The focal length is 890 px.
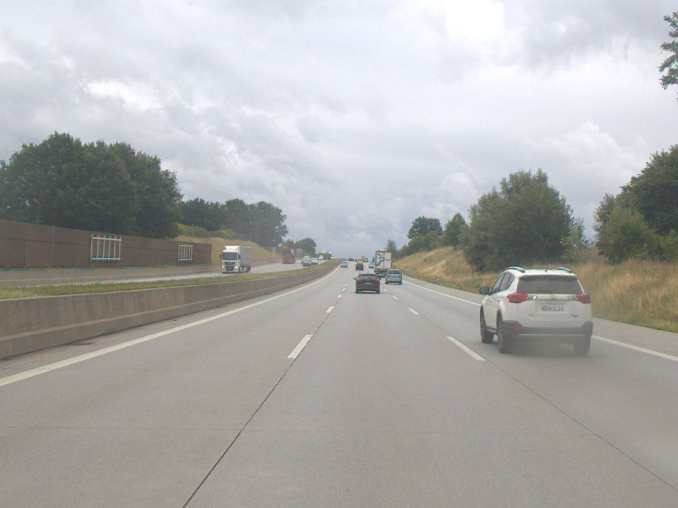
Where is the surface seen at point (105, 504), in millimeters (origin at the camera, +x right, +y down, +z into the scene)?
(-1524, 1565, 5876)

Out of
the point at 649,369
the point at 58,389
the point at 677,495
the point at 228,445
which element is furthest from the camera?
the point at 649,369

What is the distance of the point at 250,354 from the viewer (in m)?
16.8

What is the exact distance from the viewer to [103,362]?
49.7 ft

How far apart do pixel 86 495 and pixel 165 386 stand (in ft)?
19.4

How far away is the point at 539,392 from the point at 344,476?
5.65 m

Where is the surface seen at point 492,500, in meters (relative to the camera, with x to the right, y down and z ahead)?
(1.05, 1.61, 6.01)

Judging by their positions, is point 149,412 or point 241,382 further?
point 241,382

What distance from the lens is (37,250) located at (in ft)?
240

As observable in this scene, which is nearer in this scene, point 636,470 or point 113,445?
point 636,470

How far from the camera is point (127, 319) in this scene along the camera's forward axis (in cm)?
2380

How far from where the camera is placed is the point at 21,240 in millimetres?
69682

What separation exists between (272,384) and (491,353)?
6.28m

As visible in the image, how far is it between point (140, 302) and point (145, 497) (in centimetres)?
1989

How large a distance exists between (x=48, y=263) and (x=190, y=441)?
71.4m

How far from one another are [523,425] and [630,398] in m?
2.79

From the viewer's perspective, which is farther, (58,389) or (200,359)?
(200,359)

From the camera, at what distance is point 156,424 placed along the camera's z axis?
9.02m

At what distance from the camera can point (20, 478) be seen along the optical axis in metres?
6.69

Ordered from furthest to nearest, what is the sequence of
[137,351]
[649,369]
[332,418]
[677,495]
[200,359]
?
[137,351] > [200,359] > [649,369] > [332,418] > [677,495]

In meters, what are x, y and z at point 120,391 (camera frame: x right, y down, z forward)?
(-2.77, 1.67, 11.44)

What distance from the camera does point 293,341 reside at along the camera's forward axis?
20.1 m

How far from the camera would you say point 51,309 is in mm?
18287
